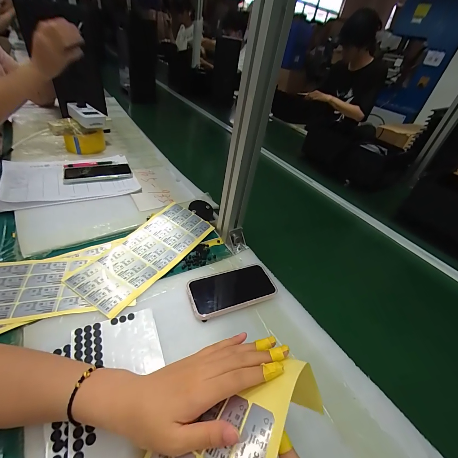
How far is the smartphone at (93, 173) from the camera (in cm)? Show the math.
Edges: (63, 176), (131, 170)
Physical size across the line of sight ≈ 18.3 cm
Size in pixels = sqrt((131 - 63)^2 + (176 - 170)^2) = 68 px
Focal length ≈ 250 px
Depth = focal length * physical size / size in pixels = 250 * 18.3 / 68 = 67.3 cm
